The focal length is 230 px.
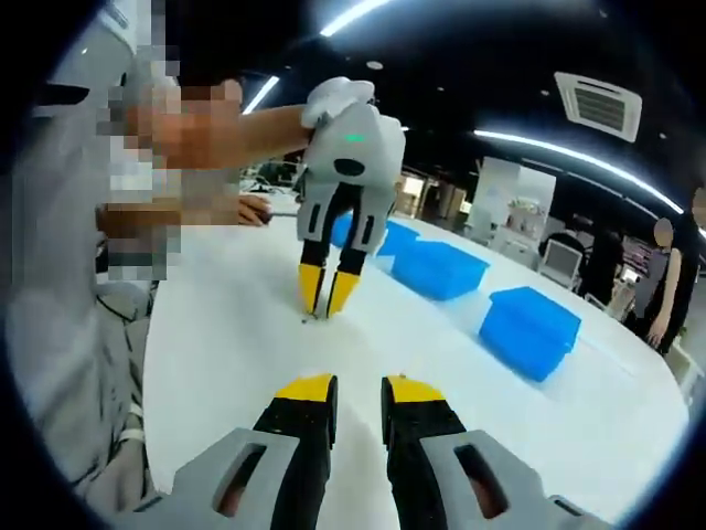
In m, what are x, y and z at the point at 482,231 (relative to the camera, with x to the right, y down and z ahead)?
(1.492, -0.426, 2.507)

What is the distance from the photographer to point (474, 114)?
2704 mm

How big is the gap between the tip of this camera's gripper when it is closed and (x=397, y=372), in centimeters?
5.8

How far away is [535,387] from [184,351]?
1.054 ft

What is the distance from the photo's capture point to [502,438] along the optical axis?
0.111 metres

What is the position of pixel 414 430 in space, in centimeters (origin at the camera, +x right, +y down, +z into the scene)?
(1.8, 5.4, 6.2)

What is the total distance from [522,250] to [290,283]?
3.210 m

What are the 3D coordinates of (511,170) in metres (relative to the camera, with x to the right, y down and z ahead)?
(3.050, -1.921, 3.641)

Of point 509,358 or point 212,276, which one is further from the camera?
point 212,276

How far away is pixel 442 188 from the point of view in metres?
4.289

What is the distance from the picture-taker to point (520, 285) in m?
0.531

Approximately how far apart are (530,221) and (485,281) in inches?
143.32

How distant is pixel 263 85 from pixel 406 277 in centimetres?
441.9

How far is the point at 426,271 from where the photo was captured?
12.98 inches

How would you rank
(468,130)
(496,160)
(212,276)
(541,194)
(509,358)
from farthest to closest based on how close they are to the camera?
(496,160), (468,130), (541,194), (212,276), (509,358)

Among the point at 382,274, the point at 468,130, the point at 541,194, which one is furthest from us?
the point at 468,130

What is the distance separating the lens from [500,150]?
3.634 meters

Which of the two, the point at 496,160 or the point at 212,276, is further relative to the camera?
the point at 496,160

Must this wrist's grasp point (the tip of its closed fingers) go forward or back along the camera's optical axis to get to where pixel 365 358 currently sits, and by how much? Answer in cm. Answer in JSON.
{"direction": "forward", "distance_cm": 5.4}

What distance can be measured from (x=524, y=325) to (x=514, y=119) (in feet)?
11.950

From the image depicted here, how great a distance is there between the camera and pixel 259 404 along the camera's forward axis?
115 mm

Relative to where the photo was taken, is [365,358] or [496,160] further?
[496,160]

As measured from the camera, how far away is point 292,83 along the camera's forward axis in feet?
10.022

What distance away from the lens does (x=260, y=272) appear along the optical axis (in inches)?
10.96

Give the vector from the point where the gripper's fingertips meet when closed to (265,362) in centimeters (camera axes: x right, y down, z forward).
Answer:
(-7.9, 1.5, 2.2)

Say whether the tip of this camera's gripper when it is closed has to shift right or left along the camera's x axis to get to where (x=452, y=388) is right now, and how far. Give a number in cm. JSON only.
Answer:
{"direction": "right", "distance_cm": 6.6}

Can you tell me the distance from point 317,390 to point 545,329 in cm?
22.3
